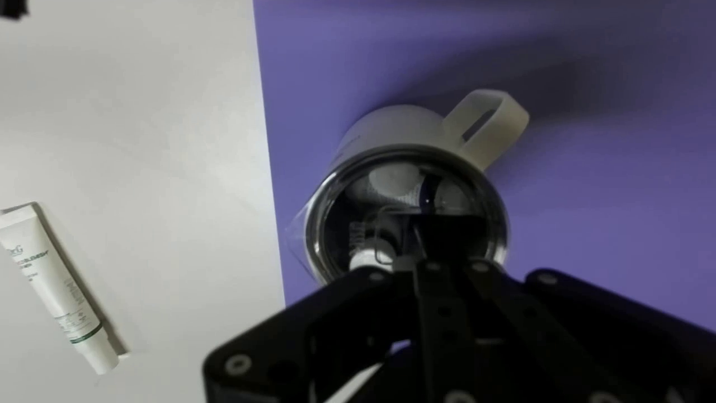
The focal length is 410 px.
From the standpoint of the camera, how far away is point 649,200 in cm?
25.8

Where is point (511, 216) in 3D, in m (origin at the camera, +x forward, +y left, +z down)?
(0.269, -0.099, 0.008)

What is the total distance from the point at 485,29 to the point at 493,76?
0.026 metres

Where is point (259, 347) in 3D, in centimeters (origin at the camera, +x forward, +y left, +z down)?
(9.0, 2.2, 3.2)

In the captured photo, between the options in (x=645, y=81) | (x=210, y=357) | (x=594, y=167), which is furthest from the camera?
(x=594, y=167)

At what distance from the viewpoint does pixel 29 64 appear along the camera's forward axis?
25.6 centimetres

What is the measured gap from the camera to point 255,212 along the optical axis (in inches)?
11.23

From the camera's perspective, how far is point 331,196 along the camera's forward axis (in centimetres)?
16.9

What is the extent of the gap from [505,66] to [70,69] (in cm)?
26.4

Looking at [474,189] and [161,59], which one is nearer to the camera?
[474,189]

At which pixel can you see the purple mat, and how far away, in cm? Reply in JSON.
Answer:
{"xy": [588, 229], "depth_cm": 26.9}

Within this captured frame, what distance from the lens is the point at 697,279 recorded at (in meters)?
0.277

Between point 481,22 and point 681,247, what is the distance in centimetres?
19.7

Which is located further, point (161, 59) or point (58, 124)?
point (58, 124)

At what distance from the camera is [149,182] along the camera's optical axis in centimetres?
28.2

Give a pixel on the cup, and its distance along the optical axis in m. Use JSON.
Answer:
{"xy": [399, 125], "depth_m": 0.191}

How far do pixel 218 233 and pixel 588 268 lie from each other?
258 millimetres

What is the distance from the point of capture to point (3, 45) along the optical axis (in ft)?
0.829

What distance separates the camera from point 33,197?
29.3cm

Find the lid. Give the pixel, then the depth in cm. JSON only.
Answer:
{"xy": [358, 202], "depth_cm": 17.8}
